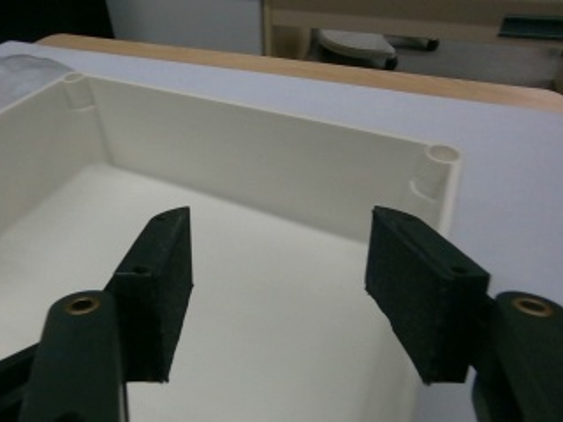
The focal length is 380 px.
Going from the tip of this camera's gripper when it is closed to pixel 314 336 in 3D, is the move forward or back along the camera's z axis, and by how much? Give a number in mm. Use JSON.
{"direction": "forward", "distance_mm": 101}

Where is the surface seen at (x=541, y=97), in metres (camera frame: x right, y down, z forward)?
(0.290, -0.128, 0.454)

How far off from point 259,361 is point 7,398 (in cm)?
15.6

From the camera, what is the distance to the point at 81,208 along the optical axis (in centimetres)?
28.9

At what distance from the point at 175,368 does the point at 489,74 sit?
1989 mm

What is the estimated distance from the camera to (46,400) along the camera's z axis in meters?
0.047

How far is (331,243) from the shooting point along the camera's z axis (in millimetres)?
264

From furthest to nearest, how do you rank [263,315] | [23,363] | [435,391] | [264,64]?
[264,64] > [263,315] > [435,391] > [23,363]

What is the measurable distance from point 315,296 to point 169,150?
0.158 m

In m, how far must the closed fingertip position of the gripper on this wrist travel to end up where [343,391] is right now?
0.119

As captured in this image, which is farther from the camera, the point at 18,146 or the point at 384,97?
the point at 384,97

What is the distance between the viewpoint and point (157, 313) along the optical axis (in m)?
0.071

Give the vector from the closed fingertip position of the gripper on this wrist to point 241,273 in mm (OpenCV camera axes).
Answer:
(-24, 34, 133)

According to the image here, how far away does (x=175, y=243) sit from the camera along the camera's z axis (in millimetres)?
85

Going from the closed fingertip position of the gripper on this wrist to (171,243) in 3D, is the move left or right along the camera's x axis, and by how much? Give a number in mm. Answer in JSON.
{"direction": "left", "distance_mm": 23}

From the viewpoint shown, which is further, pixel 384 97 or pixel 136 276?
pixel 384 97

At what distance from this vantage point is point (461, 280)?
72mm

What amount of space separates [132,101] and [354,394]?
0.806 feet

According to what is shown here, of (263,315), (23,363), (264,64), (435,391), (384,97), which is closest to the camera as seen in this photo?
(23,363)

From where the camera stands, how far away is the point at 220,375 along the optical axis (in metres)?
0.197

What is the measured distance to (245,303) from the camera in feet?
0.750

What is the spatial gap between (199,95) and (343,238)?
139 mm

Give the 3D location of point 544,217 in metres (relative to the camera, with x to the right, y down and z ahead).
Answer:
(0.186, 0.004, 0.287)

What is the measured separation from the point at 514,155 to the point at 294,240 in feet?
0.696

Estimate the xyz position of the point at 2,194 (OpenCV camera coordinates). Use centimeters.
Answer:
(-20.3, -1.2, 26.0)

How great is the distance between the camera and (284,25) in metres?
1.474

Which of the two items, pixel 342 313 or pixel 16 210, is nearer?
pixel 342 313
